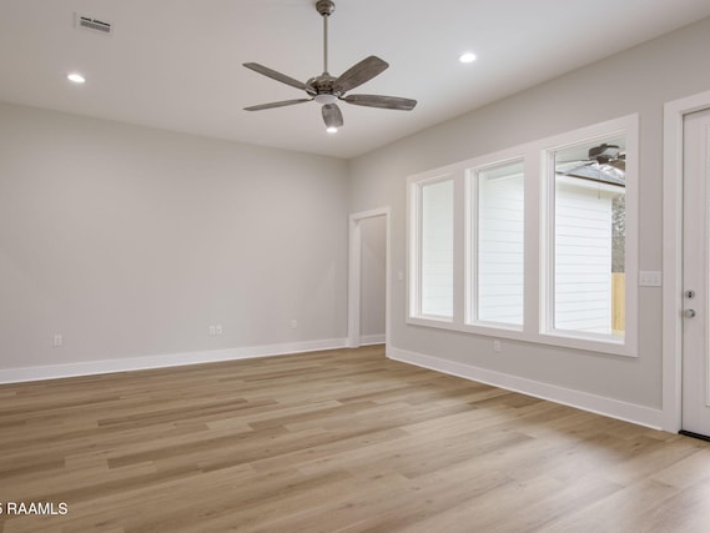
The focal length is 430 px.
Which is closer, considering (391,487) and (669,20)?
(391,487)

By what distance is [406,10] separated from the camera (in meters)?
3.07

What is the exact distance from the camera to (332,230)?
7.02m

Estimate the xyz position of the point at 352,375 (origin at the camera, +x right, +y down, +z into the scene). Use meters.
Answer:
(-0.03, 1.29, 5.12)

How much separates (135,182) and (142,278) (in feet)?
4.05

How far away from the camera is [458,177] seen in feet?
16.7

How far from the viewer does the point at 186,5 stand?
3.03 m

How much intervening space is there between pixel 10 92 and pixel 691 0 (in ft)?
20.1

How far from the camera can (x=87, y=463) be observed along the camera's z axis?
2.73 metres

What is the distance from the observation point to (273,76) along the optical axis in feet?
9.29

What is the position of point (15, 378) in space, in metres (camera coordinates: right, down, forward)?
(-3.77, 1.25, 4.79)

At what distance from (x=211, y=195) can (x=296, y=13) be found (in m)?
3.42

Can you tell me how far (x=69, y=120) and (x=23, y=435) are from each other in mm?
3666

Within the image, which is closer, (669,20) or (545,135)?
(669,20)

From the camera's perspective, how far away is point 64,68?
13.0 ft

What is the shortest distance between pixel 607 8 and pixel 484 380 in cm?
349

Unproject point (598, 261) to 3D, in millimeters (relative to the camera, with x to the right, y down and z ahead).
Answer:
(2210, -45, 3909)

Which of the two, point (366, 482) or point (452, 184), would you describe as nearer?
point (366, 482)

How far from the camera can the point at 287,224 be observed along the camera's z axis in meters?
6.61

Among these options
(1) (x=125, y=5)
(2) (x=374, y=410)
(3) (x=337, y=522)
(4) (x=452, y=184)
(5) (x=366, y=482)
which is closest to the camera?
(3) (x=337, y=522)

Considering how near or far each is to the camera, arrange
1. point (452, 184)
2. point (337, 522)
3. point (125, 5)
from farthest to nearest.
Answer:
1. point (452, 184)
2. point (125, 5)
3. point (337, 522)

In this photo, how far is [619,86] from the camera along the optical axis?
3595 mm

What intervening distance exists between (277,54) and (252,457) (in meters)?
3.19
